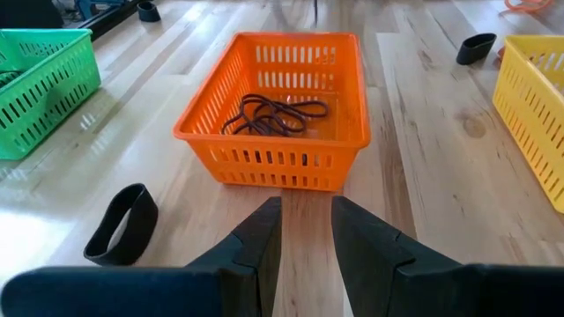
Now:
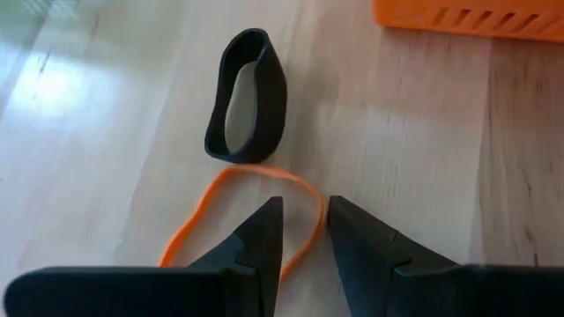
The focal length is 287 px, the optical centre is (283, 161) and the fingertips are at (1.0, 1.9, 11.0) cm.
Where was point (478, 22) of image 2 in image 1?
[269, 180]
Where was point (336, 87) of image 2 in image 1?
[188, 217]
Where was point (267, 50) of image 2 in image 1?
[144, 193]
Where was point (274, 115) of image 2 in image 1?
[142, 226]
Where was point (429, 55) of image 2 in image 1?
[246, 198]
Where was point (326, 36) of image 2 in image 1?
[189, 189]
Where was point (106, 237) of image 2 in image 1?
out of view
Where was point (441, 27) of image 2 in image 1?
[253, 183]
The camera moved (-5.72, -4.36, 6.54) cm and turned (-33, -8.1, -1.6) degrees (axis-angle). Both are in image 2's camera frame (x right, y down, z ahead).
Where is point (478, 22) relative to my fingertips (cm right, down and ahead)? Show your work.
Same point in image 1: (269, 180)
Lens distortion: small
With the camera's turn undone = (269, 180) rotated by (33, 8.1, 1.6) degrees = (314, 0)
Parallax in x = 314 - 478 = -164 px
Pixels from centre = 314 - 283 = 31 px
Depth = (focal length * move right - pixels from centre * move ahead) / parallax = (287 * (-5.72) - 31 * 6.54) / (-164) = (-1641.64 - 202.74) / (-164) = -1844.38 / (-164) = 11.2 cm
Right of the camera = (x - centre x) * depth / focal length = (478 - 283) * 11.2 / 287 = 7.6 cm
Down from the camera = (y - centre y) * depth / focal length = (22 - 161) * 11.2 / 287 = -5.4 cm
From the fingertips = (right, down, depth) - fingertips = (7.6, -5.4, 11.2) - (1.0, 1.9, 11.0) = (6.6, -7.3, 0.2) cm
Would closing now pinch that exact spot? no
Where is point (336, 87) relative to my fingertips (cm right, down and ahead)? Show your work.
Same point in image 1: (188, 217)
Lens distortion: small
With the camera's turn undone = (188, 217) rotated by (33, 8.1, 1.6) degrees = (229, 44)
Parallax in x = 229 - 336 = -107 px
Pixels from centre = 229 - 283 = -54 px
Depth = (focal length * move right - pixels from centre * move ahead) / parallax = (287 * (-5.72) - (-54) * 6.54) / (-107) = (-1641.64 - (-353.16)) / (-107) = -1288.48 / (-107) = 12.0 cm
Right of the camera = (x - centre x) * depth / focal length = (336 - 283) * 12.0 / 287 = 2.2 cm
Down from the camera = (y - centre y) * depth / focal length = (87 - 161) * 12.0 / 287 = -3.1 cm
From the fingertips = (right, down, depth) - fingertips = (2.2, -3.1, 12.0) - (1.0, 1.9, 11.0) = (1.2, -5.0, 1.0) cm
Would closing now pinch that exact spot? no
